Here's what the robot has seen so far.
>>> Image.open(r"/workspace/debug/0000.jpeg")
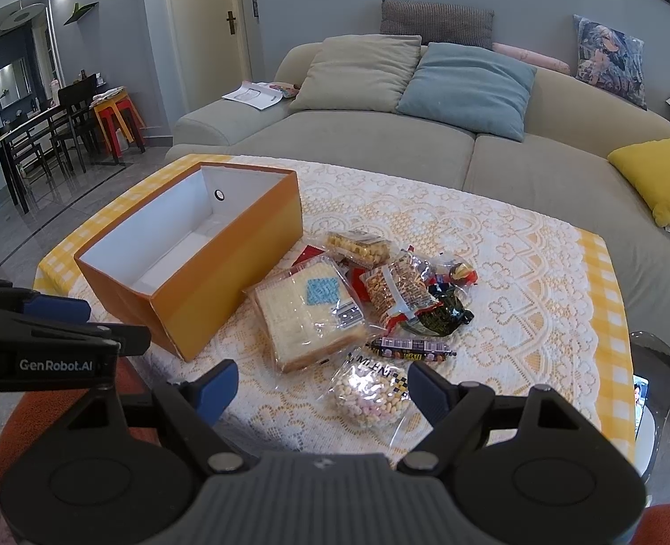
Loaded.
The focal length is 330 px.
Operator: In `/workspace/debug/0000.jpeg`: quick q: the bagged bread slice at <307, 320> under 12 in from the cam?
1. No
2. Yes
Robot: 1
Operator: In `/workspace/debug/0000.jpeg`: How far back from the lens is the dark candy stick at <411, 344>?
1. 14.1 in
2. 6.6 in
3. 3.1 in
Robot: 1
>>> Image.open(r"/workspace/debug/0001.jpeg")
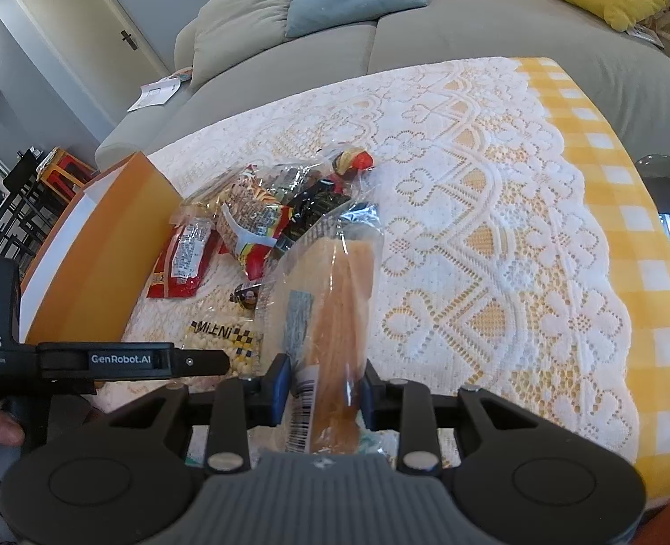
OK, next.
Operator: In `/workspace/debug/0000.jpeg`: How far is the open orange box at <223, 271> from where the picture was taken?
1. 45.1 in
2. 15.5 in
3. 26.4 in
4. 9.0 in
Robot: 2
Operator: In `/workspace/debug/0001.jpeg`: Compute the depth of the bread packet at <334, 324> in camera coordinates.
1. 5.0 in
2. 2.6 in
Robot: 1
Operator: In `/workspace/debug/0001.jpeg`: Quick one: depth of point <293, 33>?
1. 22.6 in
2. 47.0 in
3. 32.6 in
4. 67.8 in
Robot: 3
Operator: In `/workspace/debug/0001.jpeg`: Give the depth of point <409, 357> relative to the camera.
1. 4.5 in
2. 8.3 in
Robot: 2
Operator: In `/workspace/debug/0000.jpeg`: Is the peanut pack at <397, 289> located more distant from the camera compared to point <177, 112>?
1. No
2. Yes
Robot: 1
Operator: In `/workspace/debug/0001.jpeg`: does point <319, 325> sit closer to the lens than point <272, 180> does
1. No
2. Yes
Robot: 2
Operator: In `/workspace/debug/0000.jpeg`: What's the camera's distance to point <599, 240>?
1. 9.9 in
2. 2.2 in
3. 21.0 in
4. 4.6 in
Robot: 3
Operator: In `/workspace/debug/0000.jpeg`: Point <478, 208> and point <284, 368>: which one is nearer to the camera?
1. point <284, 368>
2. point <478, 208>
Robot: 1
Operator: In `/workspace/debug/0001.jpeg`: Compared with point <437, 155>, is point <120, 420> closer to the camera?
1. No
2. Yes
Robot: 2
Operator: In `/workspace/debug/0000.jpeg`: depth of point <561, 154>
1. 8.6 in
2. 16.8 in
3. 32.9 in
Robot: 3
